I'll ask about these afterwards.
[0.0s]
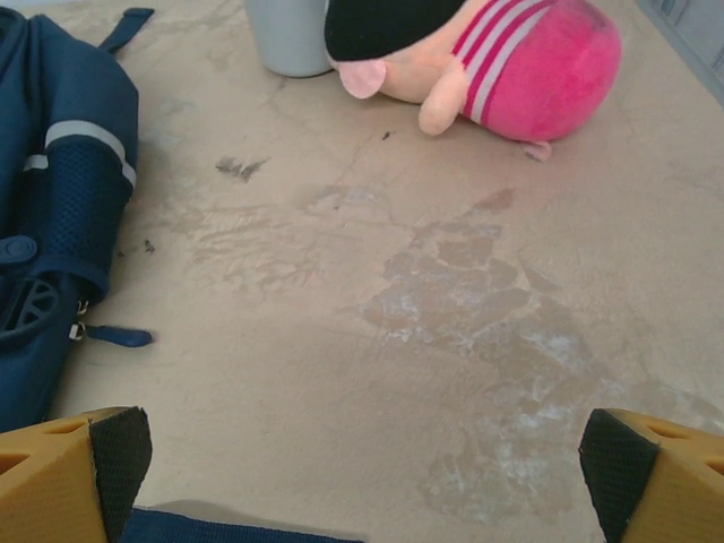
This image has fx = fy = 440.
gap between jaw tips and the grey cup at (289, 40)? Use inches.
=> 11.4
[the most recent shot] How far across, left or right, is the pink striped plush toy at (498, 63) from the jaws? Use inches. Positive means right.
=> 2.9
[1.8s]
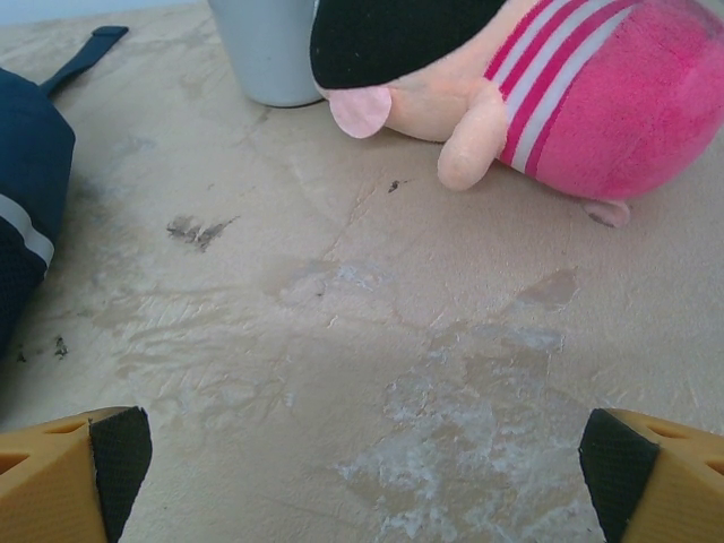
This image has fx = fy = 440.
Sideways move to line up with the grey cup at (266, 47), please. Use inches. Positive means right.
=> -2.0
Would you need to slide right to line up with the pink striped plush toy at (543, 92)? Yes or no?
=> yes
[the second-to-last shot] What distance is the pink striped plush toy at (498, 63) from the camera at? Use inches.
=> 9.5
